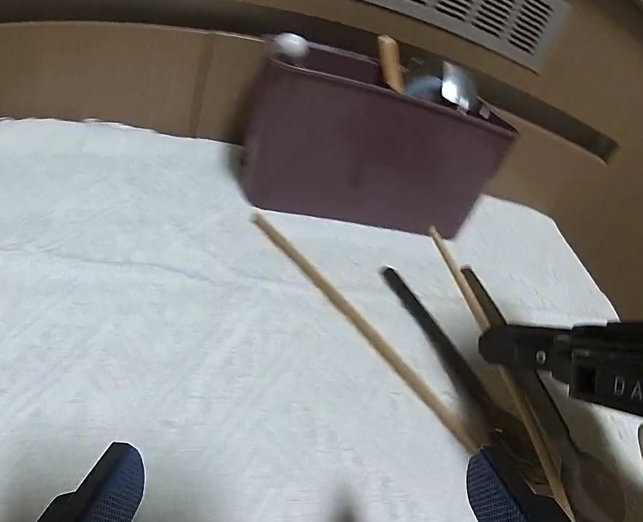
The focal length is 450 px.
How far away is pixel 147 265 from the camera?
0.223m

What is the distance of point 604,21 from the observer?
1.097ft

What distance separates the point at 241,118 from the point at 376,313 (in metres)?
0.222

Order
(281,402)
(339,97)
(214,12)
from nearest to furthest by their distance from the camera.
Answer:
(281,402) → (339,97) → (214,12)

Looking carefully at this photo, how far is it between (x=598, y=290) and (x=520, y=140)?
16.9 centimetres

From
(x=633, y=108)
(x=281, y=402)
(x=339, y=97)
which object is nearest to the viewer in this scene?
(x=281, y=402)

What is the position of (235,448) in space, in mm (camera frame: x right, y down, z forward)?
(-34, 73, 162)

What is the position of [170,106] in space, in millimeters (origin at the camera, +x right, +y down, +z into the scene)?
(-128, -137, 359)

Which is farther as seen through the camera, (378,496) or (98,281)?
(98,281)

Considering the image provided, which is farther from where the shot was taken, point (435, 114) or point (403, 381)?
point (435, 114)

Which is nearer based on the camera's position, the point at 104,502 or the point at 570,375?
the point at 104,502

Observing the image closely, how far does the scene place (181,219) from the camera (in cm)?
26.1

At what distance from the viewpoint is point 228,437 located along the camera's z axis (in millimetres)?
165

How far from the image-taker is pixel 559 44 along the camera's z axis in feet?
1.159

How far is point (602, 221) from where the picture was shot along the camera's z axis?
503 millimetres

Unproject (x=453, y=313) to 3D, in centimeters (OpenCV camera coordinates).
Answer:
(8.3, 3.2, 27.2)

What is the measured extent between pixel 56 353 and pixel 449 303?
226mm

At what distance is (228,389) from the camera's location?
0.183 meters

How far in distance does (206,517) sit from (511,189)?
0.441m

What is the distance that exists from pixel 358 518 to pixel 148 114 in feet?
1.149

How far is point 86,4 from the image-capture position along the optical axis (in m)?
0.289

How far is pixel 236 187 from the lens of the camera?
306 mm

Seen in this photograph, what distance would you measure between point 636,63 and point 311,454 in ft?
1.628
